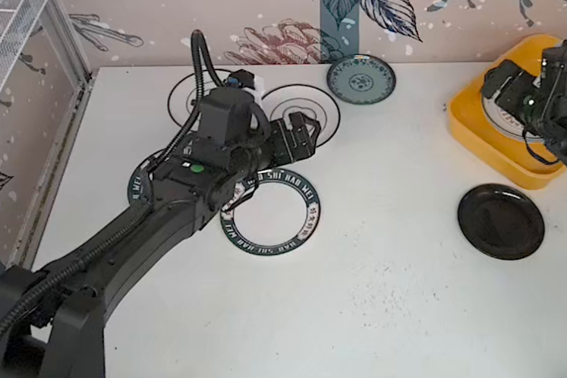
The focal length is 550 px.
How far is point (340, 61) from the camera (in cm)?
123.5
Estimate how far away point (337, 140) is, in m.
1.098
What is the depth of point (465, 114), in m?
1.118
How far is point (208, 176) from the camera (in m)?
0.632
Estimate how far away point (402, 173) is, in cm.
104.5
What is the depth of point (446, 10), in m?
1.165
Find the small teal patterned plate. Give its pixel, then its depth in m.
(356, 79), 1.209 m
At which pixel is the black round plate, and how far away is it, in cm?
(495, 219), 118.2 cm
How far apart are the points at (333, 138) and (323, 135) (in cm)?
2.4
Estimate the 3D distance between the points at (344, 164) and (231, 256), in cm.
28.6
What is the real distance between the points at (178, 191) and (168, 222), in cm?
4.9
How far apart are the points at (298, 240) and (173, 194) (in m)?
0.395
